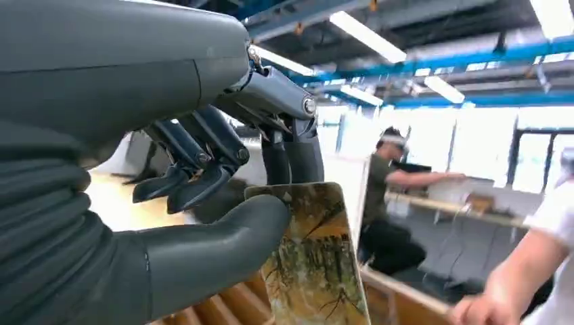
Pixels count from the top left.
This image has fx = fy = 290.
Estimate the extra distance from the camera to the surface at (122, 217) compared with the surface at (241, 300). Use m. Reply in plain English. Subtracting the depth of the surface at (241, 300) from that of the surface at (122, 217) gives 0.528 m.
How far away from the viewer does the surface at (215, 303) sit? Use m. Reply in plain English. The distance between the camera and the surface at (215, 303) comes out to 0.253 m.
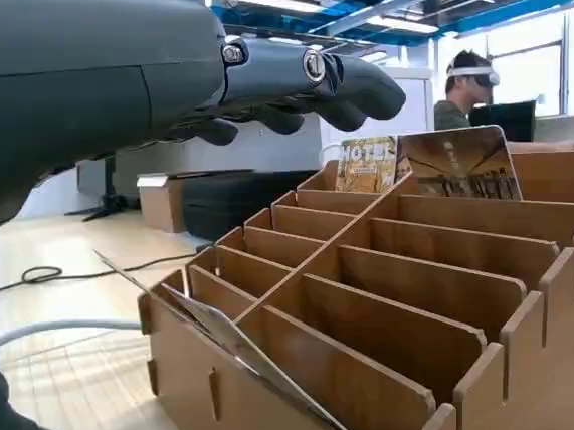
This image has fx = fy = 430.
How far away from the viewer does the surface at (418, 301) sit? Use m. Reply in plain English. The distance between the camera and the surface at (418, 301) comes out to 0.176 m.
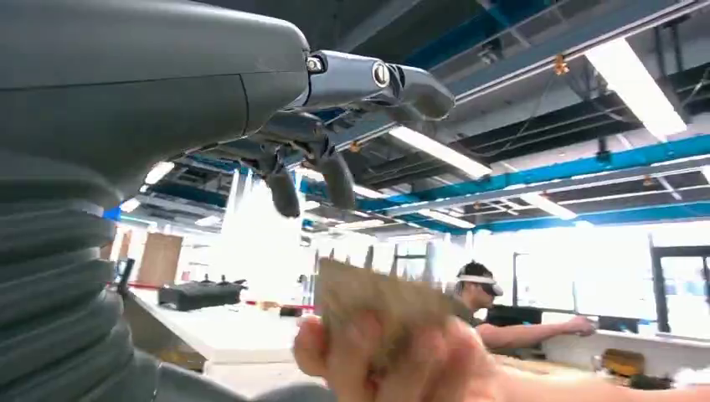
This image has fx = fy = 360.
How far away from the viewer does the surface at (236, 377) sit? Use m. Reply in plain English. The distance between the camera and the surface at (236, 377) comes out to 0.363 m.
